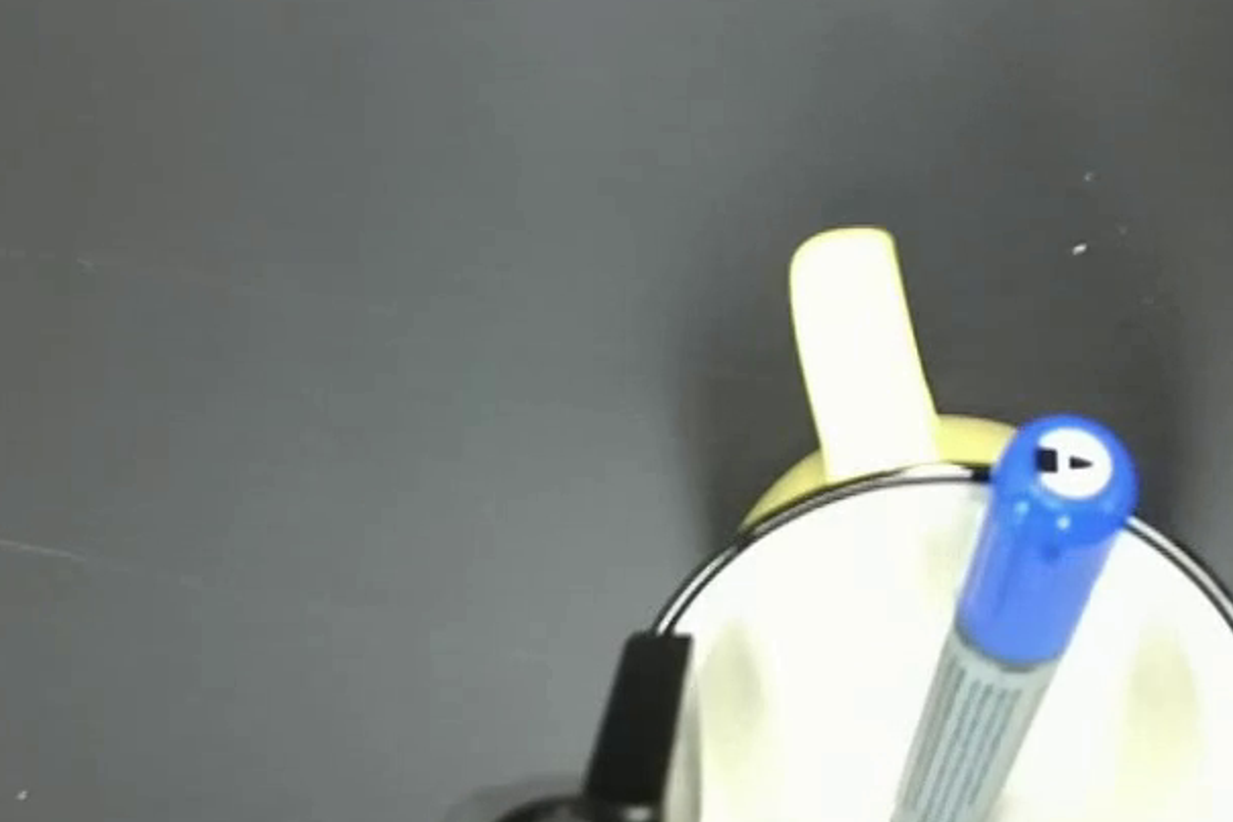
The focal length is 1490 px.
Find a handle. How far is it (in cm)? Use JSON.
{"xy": [861, 345], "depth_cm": 21.4}
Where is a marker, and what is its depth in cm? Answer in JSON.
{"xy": [991, 661], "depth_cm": 19.5}
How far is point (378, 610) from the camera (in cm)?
30.1
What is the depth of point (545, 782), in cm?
30.2
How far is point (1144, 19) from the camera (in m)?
0.268
